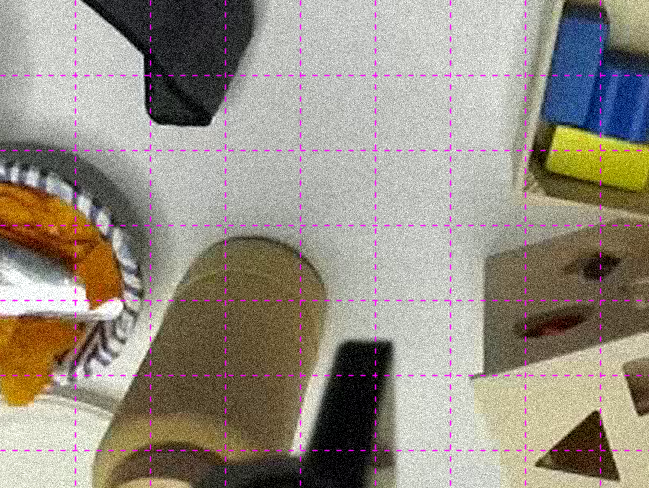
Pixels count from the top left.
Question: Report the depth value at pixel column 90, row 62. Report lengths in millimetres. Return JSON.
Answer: {"value_mm": 709}

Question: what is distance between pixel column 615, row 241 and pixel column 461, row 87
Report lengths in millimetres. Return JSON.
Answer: {"value_mm": 128}

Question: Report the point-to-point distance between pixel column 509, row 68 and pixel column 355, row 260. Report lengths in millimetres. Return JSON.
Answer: {"value_mm": 155}

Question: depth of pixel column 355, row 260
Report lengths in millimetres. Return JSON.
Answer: {"value_mm": 743}

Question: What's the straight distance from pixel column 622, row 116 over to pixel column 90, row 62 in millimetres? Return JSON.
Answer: {"value_mm": 307}

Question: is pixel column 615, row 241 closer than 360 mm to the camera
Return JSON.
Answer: {"value": false}

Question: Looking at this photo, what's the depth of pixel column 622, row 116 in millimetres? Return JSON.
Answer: {"value_mm": 647}

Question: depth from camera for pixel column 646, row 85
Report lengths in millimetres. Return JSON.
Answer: {"value_mm": 638}

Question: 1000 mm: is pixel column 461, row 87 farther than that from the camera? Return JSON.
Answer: {"value": false}

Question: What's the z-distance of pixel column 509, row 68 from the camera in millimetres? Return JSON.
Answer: {"value_mm": 679}

